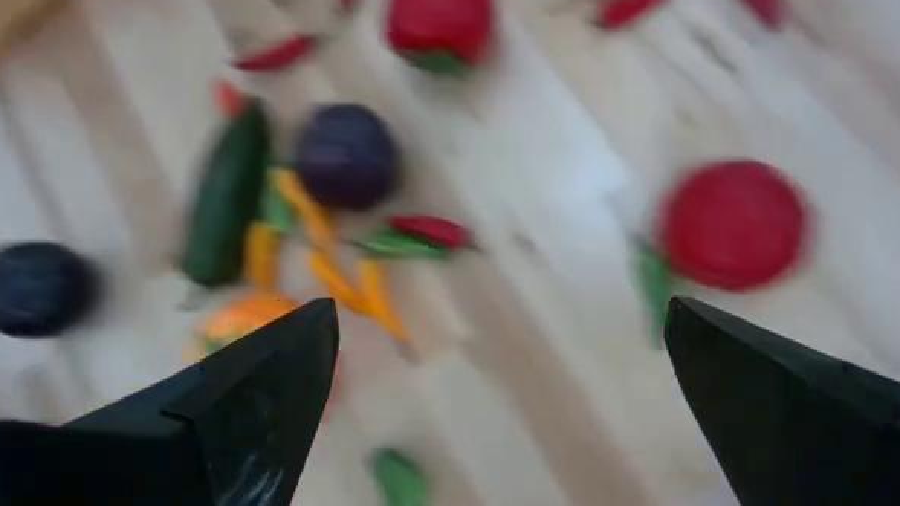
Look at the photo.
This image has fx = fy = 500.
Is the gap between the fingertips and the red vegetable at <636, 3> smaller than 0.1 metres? No.
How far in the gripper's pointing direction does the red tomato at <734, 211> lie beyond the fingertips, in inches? 4.8 inches.
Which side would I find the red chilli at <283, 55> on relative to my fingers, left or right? Left.
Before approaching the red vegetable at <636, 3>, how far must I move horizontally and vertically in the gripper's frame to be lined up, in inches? 3.8 inches right and 3.2 inches up.
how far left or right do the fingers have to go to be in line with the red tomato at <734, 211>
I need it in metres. 0.117 metres right.
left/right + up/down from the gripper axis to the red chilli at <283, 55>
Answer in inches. 5.2 inches left and 2.1 inches up.
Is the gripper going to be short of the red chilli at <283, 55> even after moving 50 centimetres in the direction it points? No.
